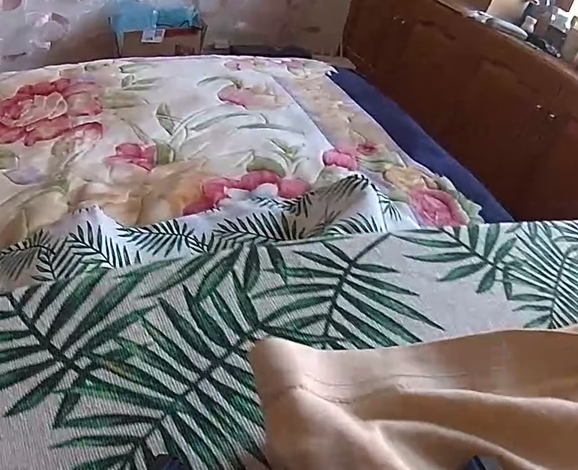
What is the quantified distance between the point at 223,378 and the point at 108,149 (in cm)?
68.1

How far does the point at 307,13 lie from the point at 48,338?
194.4 cm

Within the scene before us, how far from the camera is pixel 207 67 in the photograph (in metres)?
1.098

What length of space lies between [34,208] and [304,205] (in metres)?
0.377

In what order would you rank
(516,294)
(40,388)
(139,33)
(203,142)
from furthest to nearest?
(139,33) → (203,142) → (516,294) → (40,388)

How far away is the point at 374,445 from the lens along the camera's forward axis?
108 mm

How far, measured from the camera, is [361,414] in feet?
0.403

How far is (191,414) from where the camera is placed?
0.443 feet

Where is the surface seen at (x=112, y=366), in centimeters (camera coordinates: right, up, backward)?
(-6.0, -4.1, -14.3)

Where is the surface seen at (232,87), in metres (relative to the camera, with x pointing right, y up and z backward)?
(-0.130, 0.341, -1.017)

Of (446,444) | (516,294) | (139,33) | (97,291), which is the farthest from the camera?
(139,33)

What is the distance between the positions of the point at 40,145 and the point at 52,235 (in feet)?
1.052

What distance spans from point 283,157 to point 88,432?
705 mm

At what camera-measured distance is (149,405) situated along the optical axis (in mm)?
135

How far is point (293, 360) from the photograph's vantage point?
0.131 meters

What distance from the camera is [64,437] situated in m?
0.121

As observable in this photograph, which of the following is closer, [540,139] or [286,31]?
[540,139]

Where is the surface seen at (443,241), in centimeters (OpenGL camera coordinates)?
(7.8, -0.1, -22.9)

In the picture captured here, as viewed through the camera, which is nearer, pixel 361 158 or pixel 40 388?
pixel 40 388

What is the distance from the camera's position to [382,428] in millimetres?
117

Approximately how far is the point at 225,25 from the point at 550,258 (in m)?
1.748

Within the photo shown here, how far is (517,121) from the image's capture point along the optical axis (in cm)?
126.0
